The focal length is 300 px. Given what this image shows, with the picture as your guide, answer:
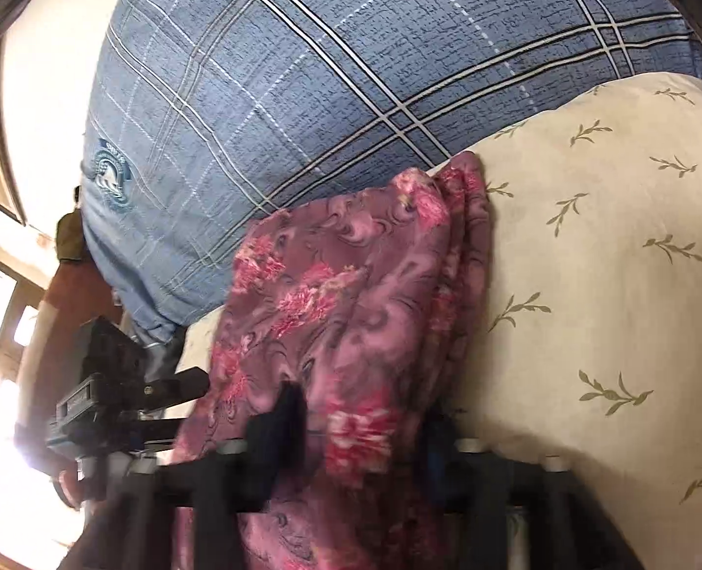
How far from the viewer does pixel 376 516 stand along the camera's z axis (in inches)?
2.67

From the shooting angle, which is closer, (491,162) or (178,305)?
(491,162)

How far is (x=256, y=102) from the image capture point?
0.22m

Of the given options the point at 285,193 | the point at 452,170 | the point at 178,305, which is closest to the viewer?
the point at 452,170

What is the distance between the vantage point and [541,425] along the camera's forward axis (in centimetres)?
7.6

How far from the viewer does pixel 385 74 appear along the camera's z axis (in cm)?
17.5

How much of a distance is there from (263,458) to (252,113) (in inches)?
10.35

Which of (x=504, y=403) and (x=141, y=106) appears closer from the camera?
(x=504, y=403)

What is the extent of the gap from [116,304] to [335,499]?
1018 mm

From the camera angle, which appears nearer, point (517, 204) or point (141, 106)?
point (517, 204)

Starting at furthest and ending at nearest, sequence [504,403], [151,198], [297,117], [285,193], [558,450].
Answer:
[151,198], [285,193], [297,117], [504,403], [558,450]

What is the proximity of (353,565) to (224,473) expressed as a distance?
0.141ft

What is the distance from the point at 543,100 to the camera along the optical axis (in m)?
0.14

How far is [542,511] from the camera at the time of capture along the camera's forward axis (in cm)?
4.6

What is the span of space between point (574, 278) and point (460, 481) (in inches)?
3.13

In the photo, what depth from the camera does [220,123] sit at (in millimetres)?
247

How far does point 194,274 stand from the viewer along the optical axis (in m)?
0.46

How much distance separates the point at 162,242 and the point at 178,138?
22.0 centimetres

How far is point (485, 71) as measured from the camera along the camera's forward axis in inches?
5.79

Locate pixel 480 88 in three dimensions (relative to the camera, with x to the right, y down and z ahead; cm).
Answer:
(8.4, -13.0, 15.7)

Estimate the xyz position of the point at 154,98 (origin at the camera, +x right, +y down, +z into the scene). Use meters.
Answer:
(-0.219, -0.218, 0.244)

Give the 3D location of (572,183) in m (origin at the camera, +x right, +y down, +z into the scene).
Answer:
(0.097, -0.047, 0.103)

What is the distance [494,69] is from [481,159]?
0.07 meters
